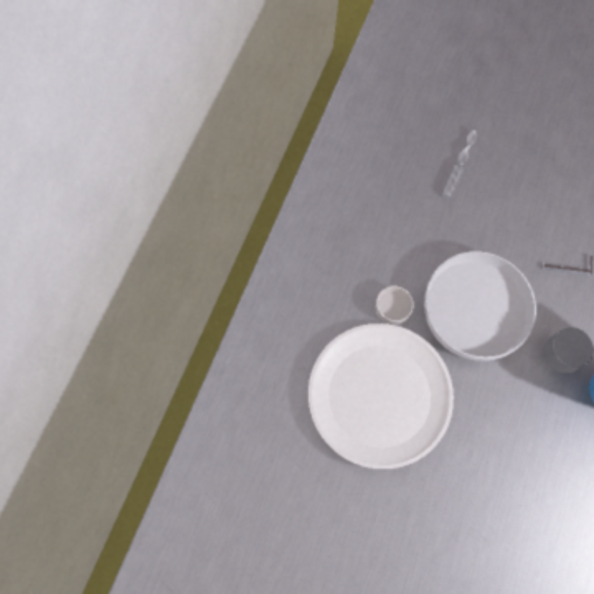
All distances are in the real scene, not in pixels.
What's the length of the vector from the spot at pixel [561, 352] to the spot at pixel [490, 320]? 82 millimetres
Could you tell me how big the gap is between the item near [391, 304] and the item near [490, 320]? 13 millimetres
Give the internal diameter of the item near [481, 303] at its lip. 119 millimetres
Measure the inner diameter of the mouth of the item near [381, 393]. 146 millimetres
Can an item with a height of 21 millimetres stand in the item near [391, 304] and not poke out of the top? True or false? false
